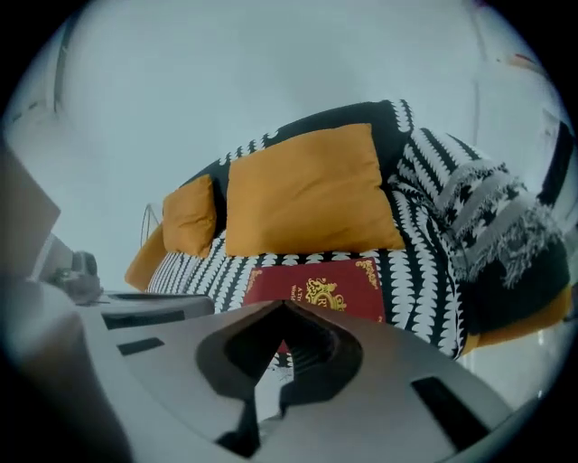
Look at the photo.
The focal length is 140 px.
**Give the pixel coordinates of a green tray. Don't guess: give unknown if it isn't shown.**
unknown

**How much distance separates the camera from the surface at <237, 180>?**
42.4 centimetres

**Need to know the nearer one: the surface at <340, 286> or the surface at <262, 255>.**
the surface at <340, 286>

